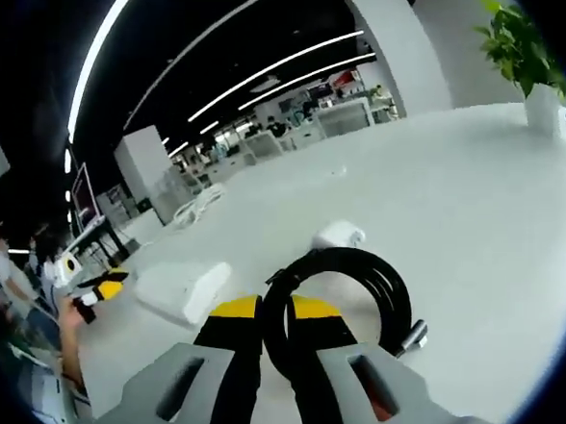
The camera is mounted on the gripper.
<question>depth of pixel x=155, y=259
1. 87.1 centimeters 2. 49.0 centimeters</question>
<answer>2</answer>
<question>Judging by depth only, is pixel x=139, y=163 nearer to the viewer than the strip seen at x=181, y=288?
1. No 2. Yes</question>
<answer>1</answer>
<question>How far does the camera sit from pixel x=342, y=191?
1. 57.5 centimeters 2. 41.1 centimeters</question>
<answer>2</answer>
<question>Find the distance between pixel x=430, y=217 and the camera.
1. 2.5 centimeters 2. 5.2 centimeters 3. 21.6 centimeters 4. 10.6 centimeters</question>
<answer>3</answer>
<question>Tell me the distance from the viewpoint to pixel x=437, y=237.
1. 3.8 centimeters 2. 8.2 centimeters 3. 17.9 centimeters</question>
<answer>3</answer>
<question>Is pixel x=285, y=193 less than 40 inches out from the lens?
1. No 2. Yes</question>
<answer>2</answer>
